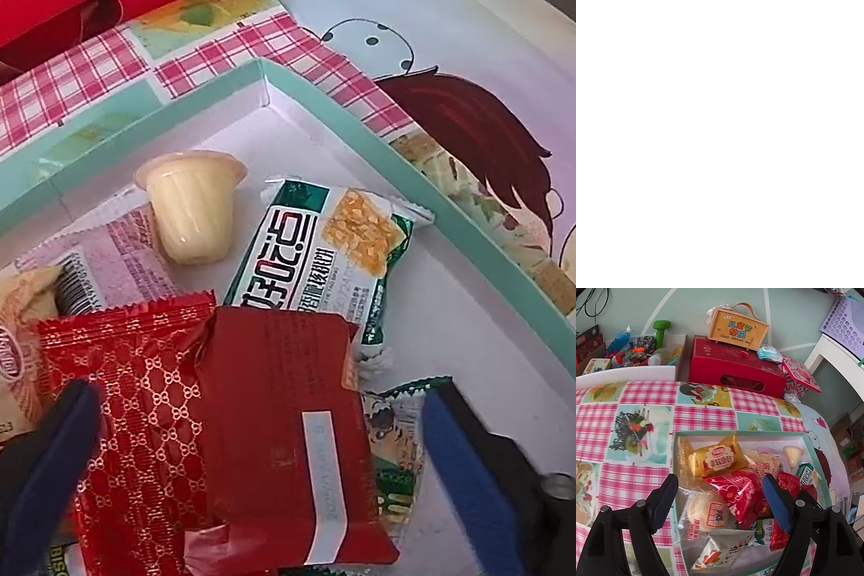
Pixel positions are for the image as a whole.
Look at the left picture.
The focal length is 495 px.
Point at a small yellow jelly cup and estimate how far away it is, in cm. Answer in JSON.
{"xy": [191, 207], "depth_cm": 19.1}
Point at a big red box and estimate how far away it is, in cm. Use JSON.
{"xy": [31, 39], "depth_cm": 35.6}
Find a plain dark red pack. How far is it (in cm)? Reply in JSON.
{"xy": [289, 431], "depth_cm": 12.1}
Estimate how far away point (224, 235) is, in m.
0.20
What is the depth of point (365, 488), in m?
0.12
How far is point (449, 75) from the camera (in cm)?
23.9
